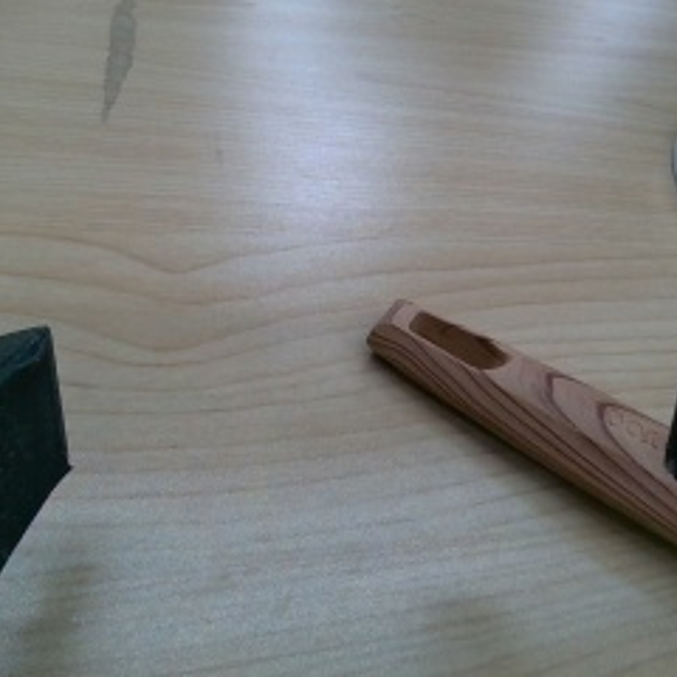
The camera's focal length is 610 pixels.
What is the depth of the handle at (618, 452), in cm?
13.0
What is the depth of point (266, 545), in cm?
11.7
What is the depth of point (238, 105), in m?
0.21
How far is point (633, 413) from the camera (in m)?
0.13
